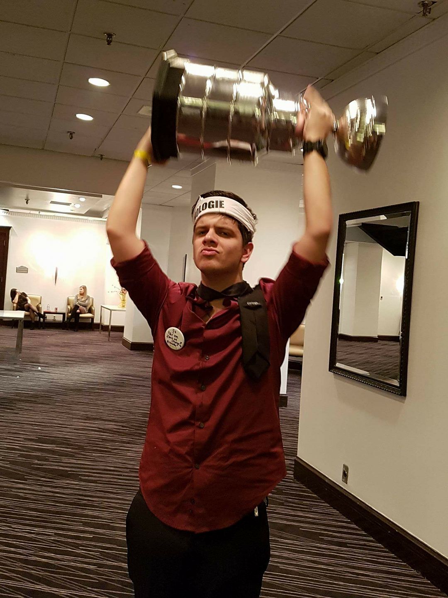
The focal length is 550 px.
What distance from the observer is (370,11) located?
9.91 ft

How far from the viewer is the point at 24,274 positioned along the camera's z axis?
1566 centimetres

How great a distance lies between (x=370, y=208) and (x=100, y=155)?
4.90 metres

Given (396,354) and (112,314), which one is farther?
(112,314)

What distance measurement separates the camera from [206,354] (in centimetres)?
137

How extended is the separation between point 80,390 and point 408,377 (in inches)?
198

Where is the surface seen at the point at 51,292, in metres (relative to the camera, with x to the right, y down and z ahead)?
(-4.94, -0.18, 15.84)

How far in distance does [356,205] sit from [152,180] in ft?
17.5

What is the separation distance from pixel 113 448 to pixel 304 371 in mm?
1815

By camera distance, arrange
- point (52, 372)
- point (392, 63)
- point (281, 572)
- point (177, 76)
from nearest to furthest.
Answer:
1. point (177, 76)
2. point (281, 572)
3. point (392, 63)
4. point (52, 372)

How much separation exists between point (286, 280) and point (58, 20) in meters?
2.99

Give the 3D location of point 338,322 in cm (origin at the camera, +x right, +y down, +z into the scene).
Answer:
(80, 16, 385)

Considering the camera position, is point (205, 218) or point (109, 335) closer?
point (205, 218)

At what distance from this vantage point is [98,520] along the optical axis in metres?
3.37

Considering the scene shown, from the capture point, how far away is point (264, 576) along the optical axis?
2873 mm

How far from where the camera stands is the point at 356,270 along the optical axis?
3686 millimetres

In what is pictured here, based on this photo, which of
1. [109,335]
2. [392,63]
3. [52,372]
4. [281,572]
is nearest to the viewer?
[281,572]

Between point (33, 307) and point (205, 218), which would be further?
point (33, 307)

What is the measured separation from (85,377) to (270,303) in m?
7.12

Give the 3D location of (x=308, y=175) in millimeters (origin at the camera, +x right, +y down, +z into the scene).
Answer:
(196, -284, 1280)

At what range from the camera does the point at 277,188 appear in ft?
21.8

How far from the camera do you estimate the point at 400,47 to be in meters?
3.35

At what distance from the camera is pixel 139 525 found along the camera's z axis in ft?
4.46
